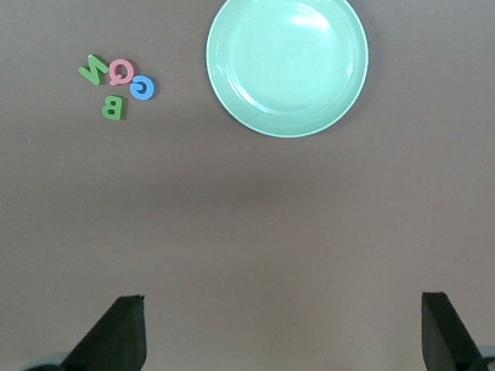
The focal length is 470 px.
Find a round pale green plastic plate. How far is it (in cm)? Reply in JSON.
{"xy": [288, 46], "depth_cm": 59.5}
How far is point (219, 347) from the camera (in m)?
0.681
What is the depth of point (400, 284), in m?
0.651
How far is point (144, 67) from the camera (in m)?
0.611
